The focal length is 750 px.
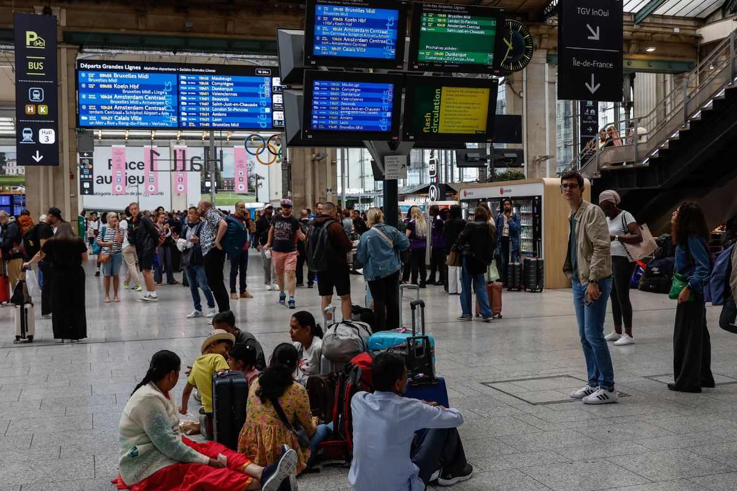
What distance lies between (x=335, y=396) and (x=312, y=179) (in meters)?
24.6

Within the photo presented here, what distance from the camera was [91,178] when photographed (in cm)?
4056

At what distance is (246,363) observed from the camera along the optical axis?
17.8 ft

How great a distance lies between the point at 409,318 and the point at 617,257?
127 inches

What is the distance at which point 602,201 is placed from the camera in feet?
26.2

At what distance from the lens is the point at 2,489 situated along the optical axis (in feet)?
14.3

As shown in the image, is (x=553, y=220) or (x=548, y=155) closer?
(x=553, y=220)

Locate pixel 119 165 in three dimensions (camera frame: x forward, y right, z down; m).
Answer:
(42.91, -14.27, -4.59)

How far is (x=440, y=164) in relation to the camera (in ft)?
131

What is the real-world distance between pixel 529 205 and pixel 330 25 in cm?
980

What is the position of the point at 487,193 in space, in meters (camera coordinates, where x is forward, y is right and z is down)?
(17.62, 2.80, -1.22)

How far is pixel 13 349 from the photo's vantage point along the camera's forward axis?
360 inches

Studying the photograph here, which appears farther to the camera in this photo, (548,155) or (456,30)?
(548,155)

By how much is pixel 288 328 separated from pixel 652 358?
4800 mm

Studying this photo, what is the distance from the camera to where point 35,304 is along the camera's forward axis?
13.8 meters

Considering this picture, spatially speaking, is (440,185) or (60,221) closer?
(60,221)

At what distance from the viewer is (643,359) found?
25.9 feet

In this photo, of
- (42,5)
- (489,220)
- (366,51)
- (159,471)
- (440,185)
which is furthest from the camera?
(440,185)

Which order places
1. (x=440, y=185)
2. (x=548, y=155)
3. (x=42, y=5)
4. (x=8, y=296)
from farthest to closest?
(x=440, y=185) → (x=548, y=155) → (x=42, y=5) → (x=8, y=296)

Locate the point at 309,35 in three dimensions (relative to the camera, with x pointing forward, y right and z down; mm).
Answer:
(7059, -559, -1983)

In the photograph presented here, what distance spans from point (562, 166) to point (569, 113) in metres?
2.92

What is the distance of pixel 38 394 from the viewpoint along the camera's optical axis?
22.1ft

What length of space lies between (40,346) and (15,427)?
394 cm
